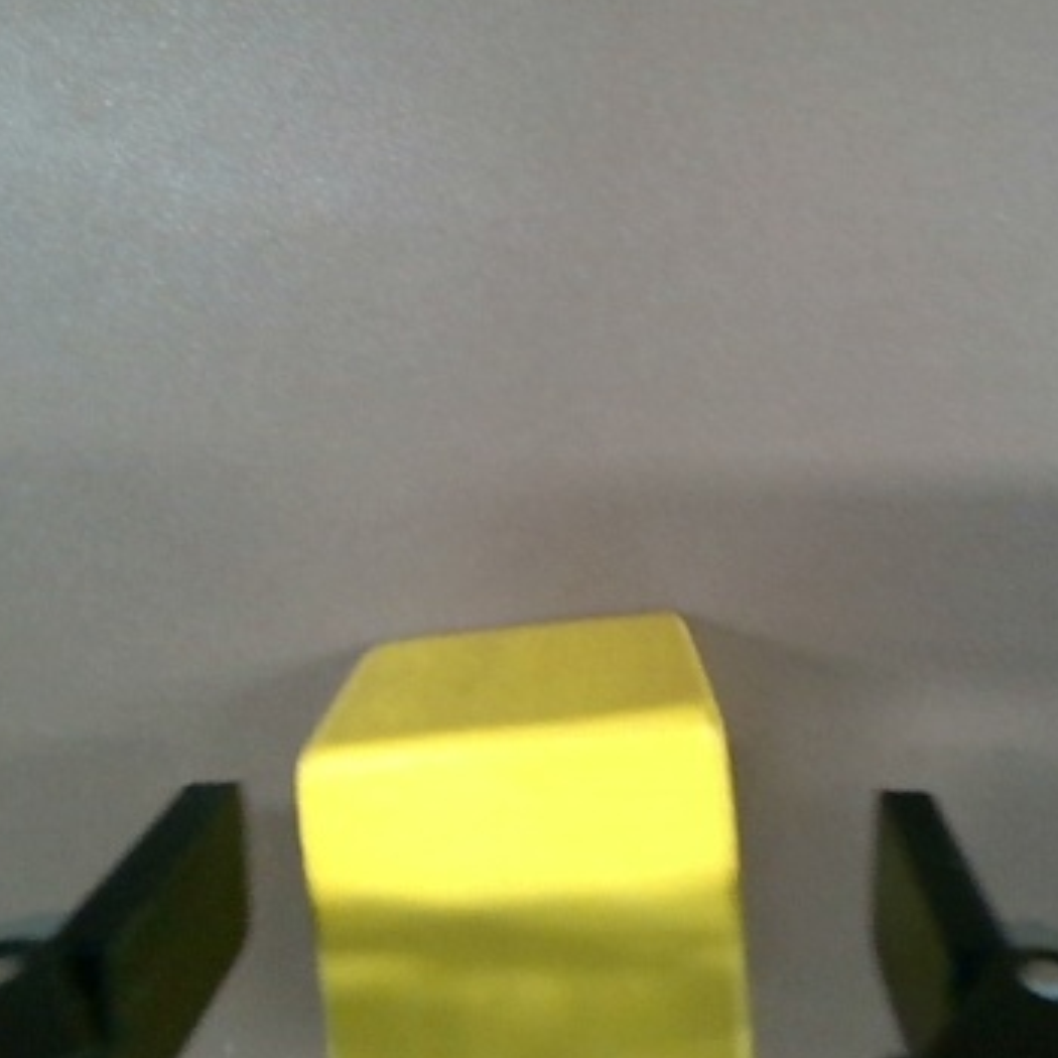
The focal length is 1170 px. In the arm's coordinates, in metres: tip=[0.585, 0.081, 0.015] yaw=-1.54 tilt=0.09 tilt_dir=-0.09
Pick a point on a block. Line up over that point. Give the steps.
Block: at (527, 838)
Spot straight below the gripper: (571, 829)
Offset right in the image ~ -0.004 m
Offset up in the image ~ 0.011 m
Image right, in the arm's axes = (cos(yaw), sin(yaw)) = (cos(-1.54), sin(-1.54)) = (0.031, -1.000)
Image up, in the arm's axes = (-sin(yaw), cos(yaw)) = (1.000, 0.031)
Move = offset right * image right + offset up * image up = -0.004 * (0.031, -1.000) + 0.011 * (1.000, 0.031) = (0.011, 0.004) m
Target = tip + move = (0.585, 0.081) + (0.011, 0.004) = (0.596, 0.085) m
Distance to move = sqrt(0.011**2 + 0.004**2) = 0.012 m
Lined up before the move (within 0.02 m)? 0.012 < 0.02, so yes
